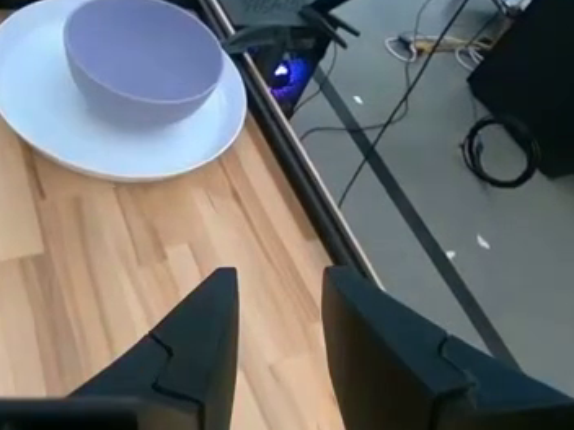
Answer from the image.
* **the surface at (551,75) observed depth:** 226.1 cm.
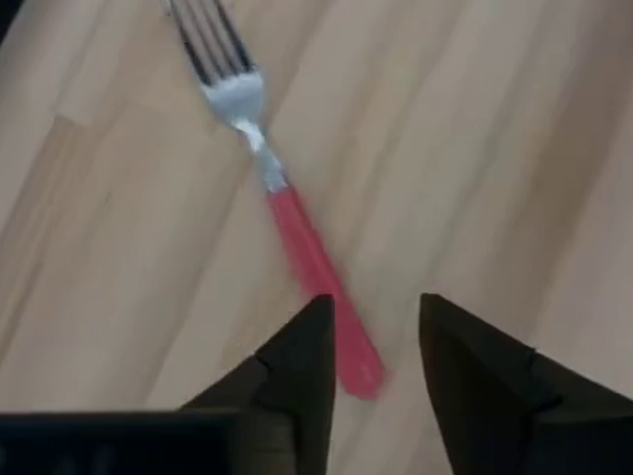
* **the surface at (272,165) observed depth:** 20.3 cm.
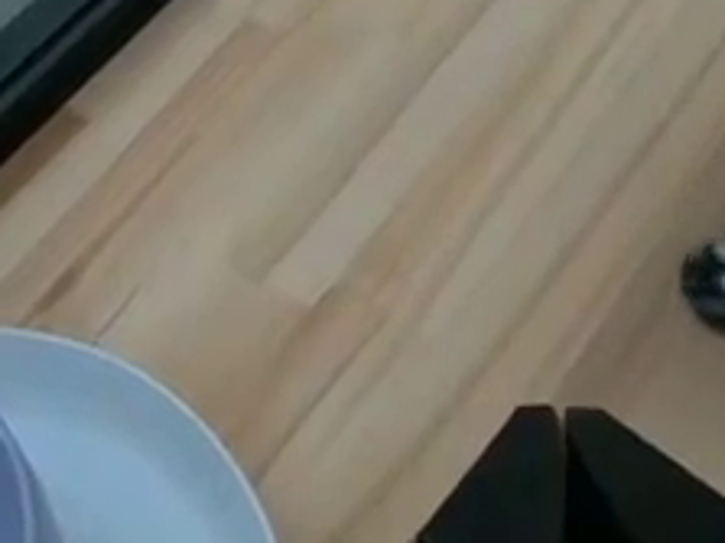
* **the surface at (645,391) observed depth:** 34.0 cm.
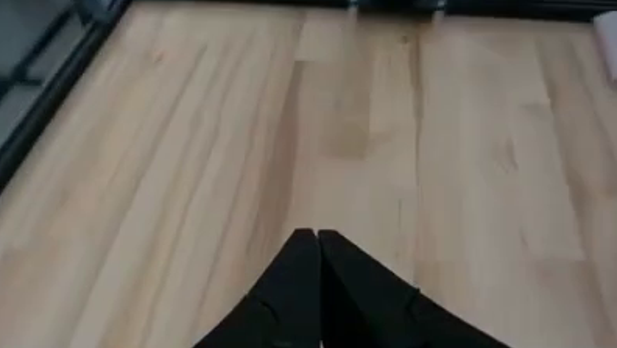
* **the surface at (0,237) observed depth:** 42.8 cm.
